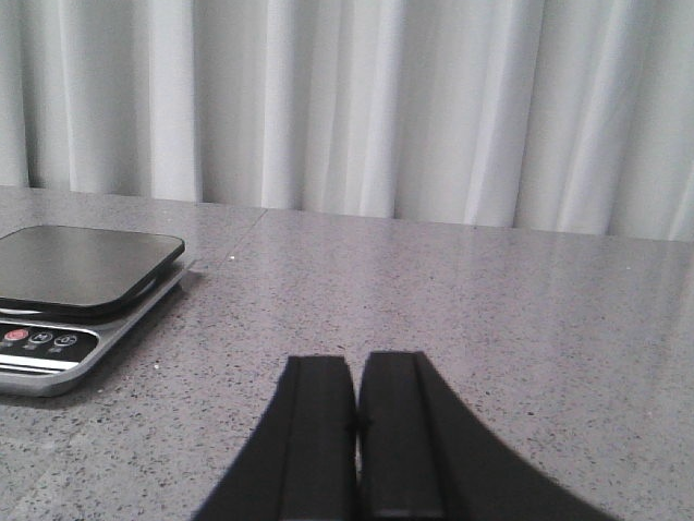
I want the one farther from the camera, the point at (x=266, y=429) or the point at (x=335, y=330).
the point at (x=335, y=330)

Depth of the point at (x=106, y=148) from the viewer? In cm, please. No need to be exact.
75 cm

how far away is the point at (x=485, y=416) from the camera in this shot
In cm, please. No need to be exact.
32 cm

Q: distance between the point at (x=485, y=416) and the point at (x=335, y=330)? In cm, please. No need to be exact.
13 cm

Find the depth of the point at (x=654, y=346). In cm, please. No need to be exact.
43 cm

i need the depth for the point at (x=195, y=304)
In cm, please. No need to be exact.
43 cm

